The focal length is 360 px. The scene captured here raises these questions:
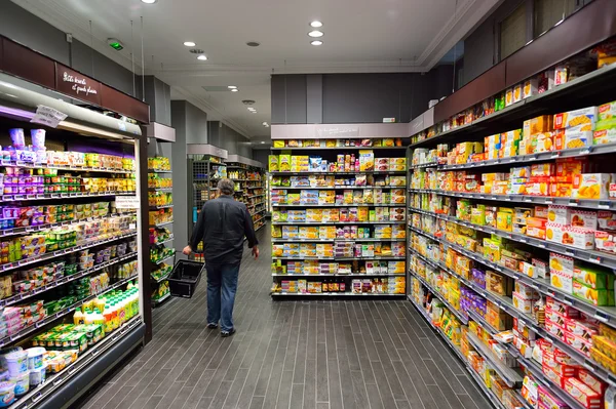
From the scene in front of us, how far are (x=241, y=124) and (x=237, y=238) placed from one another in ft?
35.4

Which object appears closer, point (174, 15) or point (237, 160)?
point (174, 15)

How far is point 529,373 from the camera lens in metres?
2.95

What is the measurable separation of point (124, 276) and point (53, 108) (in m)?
2.33

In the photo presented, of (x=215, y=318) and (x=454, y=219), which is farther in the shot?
(x=215, y=318)

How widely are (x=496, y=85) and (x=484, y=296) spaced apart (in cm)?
203

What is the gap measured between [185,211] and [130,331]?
16.1 ft

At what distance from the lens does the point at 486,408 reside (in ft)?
10.9

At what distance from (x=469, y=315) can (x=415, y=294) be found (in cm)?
228

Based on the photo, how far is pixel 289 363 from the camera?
4191mm

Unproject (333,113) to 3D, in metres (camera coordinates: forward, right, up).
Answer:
(6.90, 0.48, 1.73)

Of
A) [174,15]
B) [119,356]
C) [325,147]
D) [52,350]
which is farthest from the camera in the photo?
[325,147]

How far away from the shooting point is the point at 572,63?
2420 mm

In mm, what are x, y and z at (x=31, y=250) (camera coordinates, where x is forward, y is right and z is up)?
(3166, -2407, -402)

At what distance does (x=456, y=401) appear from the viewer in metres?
3.43

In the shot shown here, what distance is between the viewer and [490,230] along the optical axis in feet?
11.4

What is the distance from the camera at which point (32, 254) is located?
318cm

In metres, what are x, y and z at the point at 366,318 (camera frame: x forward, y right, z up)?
(5.64, 0.90, -1.77)

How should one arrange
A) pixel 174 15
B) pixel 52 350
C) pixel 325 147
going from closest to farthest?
1. pixel 52 350
2. pixel 174 15
3. pixel 325 147

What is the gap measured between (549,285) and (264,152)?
20.4 meters

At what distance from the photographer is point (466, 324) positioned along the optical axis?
13.4 feet

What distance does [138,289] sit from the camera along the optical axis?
4.59 meters

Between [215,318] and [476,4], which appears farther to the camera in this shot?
[215,318]
